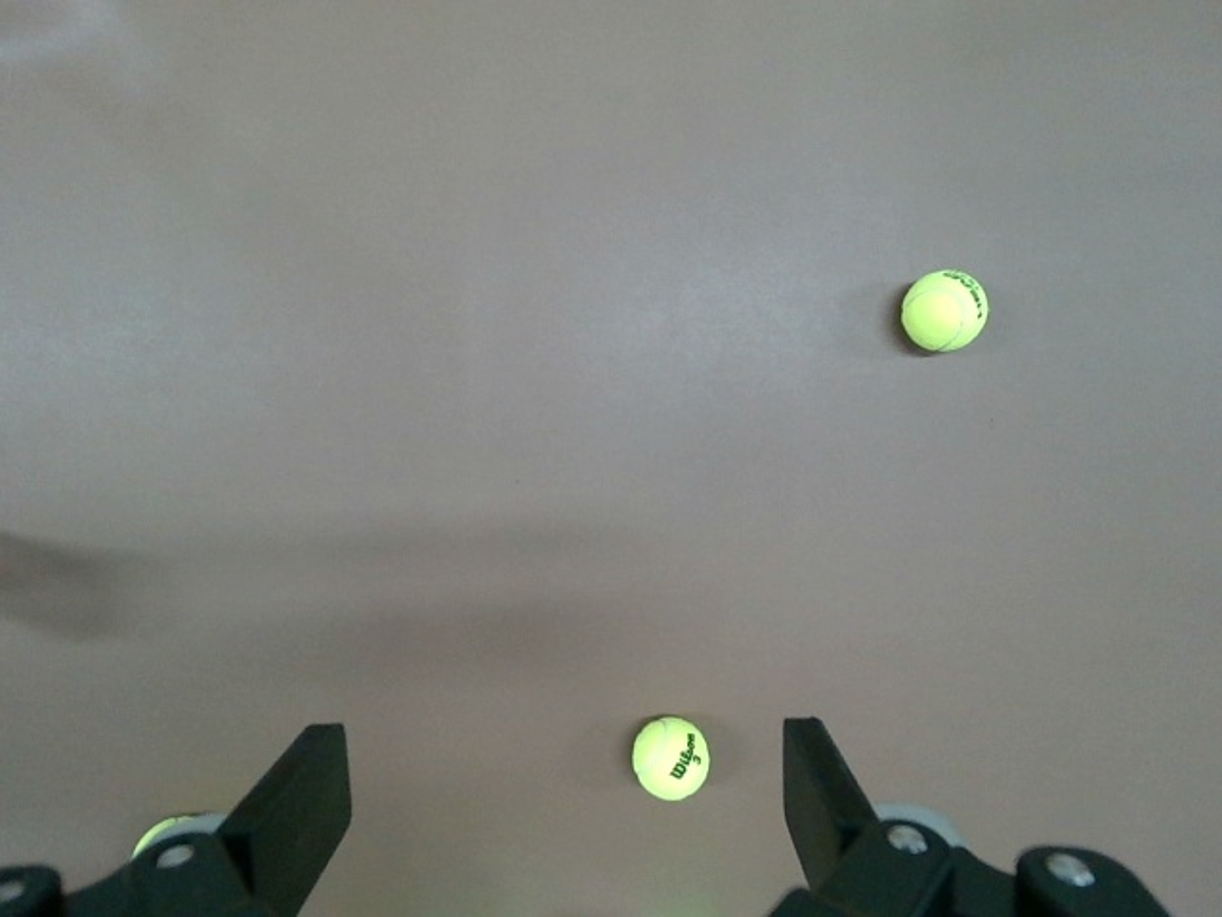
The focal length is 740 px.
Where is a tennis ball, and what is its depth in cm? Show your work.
Pixel: (669, 749)
Edge pixels: (671, 717), (671, 799)
Size in pixels = 799 - 717 = 82 px
Physical size ≈ 6.7 cm
Depth = focal length · physical size / size in pixels = 740 · 6.7 / 82 = 60.5 cm
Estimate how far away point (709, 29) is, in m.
0.64
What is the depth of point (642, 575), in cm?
67.9
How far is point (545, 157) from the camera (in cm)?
64.6
